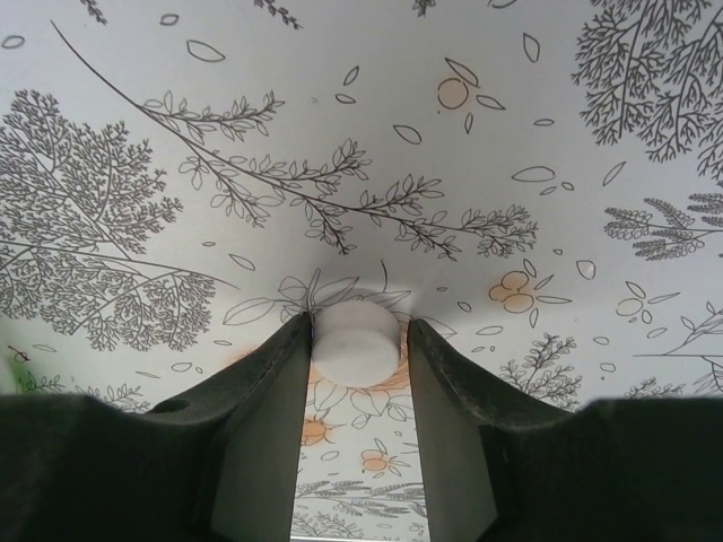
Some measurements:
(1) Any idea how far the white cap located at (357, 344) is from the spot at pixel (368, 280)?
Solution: 2.1 centimetres.
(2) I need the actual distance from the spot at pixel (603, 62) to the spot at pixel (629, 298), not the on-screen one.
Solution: 7.7 centimetres.
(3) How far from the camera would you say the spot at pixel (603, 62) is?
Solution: 10.2 centimetres.
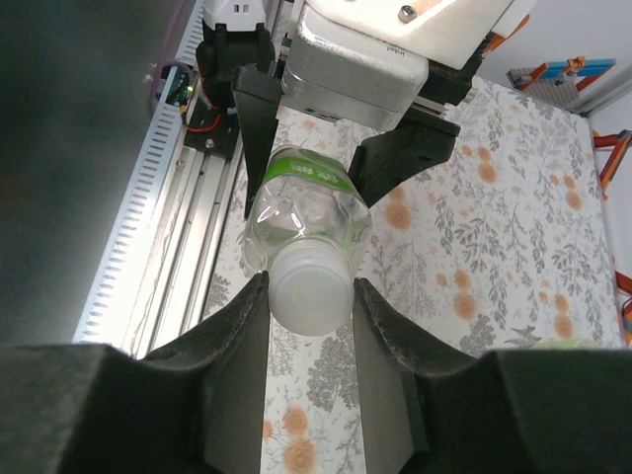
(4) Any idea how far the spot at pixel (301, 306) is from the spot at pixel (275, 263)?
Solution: 1.9 centimetres.
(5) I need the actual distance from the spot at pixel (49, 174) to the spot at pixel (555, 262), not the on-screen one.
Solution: 79.7 centimetres.
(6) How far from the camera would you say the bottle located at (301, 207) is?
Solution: 18.0 centimetres.
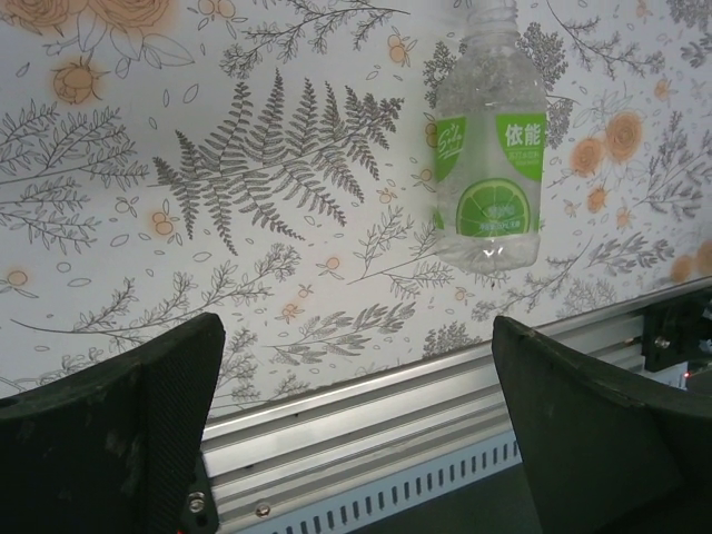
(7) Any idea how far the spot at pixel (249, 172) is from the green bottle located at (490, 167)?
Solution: 14.2 centimetres.
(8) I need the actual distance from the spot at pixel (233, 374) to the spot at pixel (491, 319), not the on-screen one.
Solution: 20.3 centimetres.
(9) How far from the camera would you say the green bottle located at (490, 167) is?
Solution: 25.4 centimetres.
